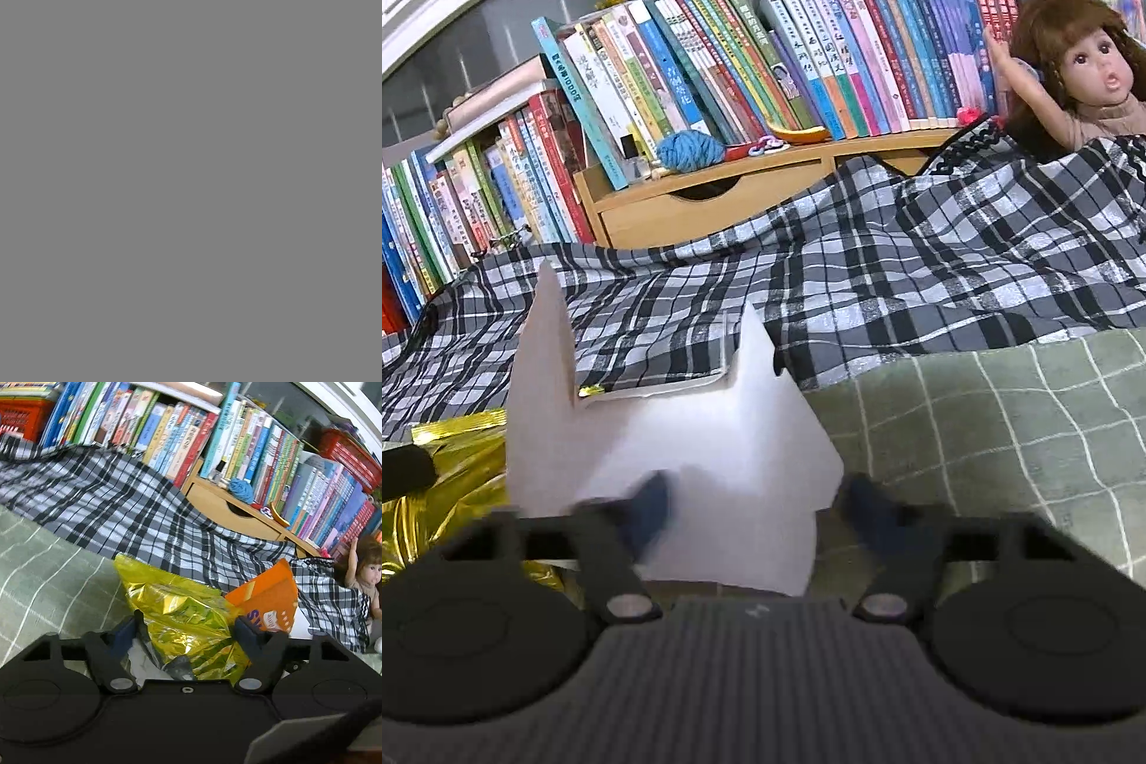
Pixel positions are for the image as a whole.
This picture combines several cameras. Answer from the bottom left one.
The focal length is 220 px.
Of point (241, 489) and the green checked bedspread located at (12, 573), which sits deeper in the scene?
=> point (241, 489)
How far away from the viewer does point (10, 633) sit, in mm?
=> roughly 116 mm
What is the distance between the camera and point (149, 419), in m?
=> roughly 0.38 m
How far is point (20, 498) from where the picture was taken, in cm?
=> roughly 23 cm
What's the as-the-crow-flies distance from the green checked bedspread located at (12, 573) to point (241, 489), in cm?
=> roughly 44 cm
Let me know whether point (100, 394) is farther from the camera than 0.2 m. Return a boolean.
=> true
